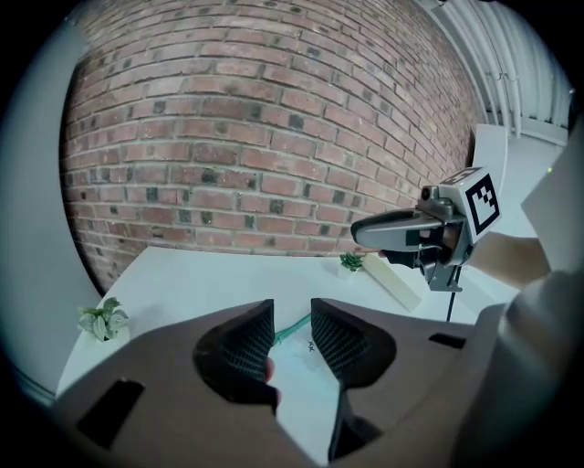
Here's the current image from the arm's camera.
Prompt: Please tell me the depth of the point at column 396, row 223 as seen from the camera. I need it in inches. Just the number.
Response: 5

Prompt: Which of the point at column 354, row 133 or the pouch at column 304, row 361 is the shorter distance from the camera?
Response: pouch at column 304, row 361

Prompt: Let me check the distance from the point at column 217, row 151 to the pouch at column 304, row 361. I need it in inches. Just the number.
Response: 19

Prompt: Estimate, in the real 3D scene, the distance from the point at column 260, row 280 to the point at column 206, row 252. I need it in inches. Just the number.
Response: 8

Prompt: How far does the camera sit from the point at column 206, row 252? I need it in inches. Just the number.
Response: 15

